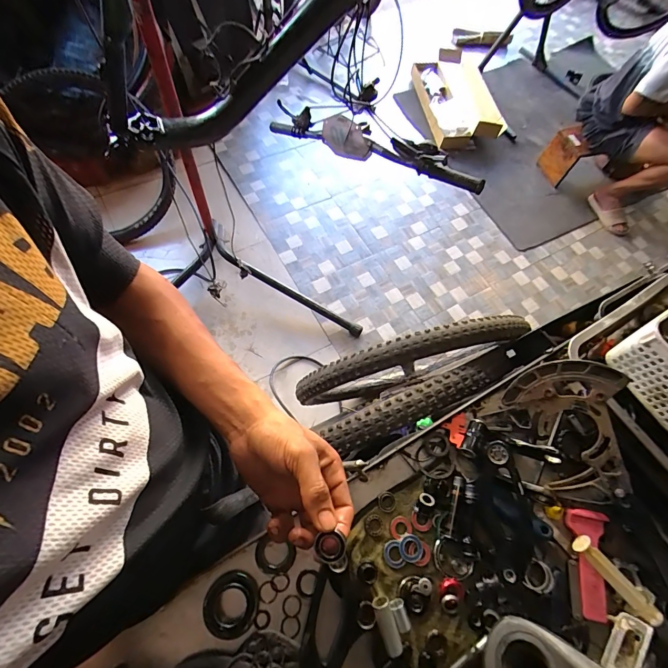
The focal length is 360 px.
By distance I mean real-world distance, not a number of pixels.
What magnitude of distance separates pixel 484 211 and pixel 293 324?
1202 mm

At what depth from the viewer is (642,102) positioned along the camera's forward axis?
1.351 m

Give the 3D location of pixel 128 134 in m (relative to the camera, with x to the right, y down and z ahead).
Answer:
(-0.421, -0.408, 0.738)

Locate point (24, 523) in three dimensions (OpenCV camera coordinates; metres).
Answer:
(-0.169, 0.103, 0.197)

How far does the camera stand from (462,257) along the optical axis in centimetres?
171.3

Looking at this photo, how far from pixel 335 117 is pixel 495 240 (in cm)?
111.5

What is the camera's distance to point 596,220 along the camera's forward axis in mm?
1815

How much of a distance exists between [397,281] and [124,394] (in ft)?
4.738

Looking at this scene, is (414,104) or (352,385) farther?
(414,104)

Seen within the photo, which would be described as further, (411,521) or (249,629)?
(411,521)

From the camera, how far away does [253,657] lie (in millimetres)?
393

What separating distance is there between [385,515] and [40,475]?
1.258 ft

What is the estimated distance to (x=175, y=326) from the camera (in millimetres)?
381

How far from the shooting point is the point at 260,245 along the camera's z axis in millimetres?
1649

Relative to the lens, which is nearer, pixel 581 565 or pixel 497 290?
pixel 581 565

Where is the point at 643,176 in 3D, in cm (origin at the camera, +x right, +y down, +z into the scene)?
(133.6, -68.1, 156.0)

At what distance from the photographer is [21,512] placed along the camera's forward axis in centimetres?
19.6

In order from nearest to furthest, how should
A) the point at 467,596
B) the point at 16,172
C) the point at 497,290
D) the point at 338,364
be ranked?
the point at 16,172
the point at 467,596
the point at 338,364
the point at 497,290

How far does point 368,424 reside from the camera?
737mm

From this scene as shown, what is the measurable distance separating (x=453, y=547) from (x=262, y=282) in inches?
48.74

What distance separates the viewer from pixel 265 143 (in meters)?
1.907

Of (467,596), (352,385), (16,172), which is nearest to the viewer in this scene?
(16,172)

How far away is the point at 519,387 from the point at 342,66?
1.983m
